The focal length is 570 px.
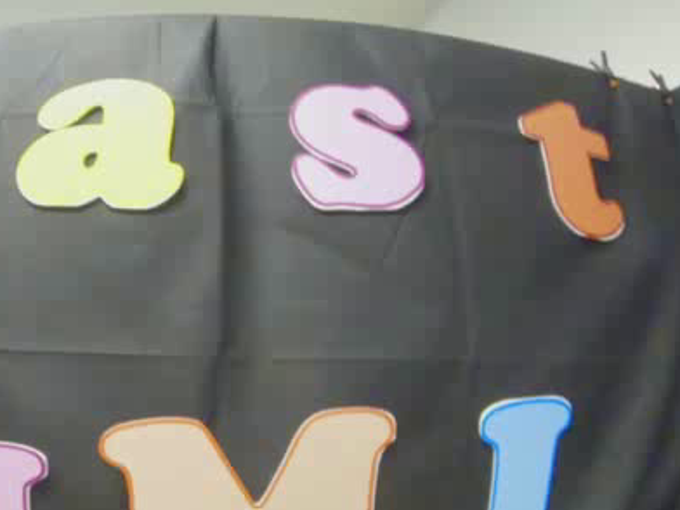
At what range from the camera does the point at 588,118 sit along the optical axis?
99.3 cm

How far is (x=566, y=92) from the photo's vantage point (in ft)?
3.306

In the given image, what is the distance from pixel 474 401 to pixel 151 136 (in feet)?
1.985

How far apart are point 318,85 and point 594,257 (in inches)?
20.54

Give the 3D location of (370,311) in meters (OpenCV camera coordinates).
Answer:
(0.040, 0.081, 0.729)

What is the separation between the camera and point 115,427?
1.932 feet

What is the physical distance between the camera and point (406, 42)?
0.953 m

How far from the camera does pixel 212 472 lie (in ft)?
1.951

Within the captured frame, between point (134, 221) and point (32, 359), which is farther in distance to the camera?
point (134, 221)

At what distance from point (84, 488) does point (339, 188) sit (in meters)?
0.559

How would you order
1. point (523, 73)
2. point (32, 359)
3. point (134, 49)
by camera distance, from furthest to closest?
point (523, 73) → point (134, 49) → point (32, 359)

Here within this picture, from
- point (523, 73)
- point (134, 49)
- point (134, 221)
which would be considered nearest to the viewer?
point (134, 221)

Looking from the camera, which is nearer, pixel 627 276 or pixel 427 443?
pixel 427 443

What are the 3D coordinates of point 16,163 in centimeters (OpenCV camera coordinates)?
(-44.0, -16.8, 70.6)

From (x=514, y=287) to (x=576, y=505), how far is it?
1.234 ft

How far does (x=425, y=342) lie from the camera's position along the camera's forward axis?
73.3 cm

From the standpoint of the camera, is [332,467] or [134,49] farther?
[134,49]

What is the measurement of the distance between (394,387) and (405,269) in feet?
0.585

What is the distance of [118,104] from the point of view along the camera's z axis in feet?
2.557

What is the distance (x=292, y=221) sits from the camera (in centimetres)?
75.1

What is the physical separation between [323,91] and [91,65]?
1.194ft

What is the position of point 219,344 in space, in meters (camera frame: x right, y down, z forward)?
(-0.143, 0.122, 0.662)

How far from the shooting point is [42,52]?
798 millimetres
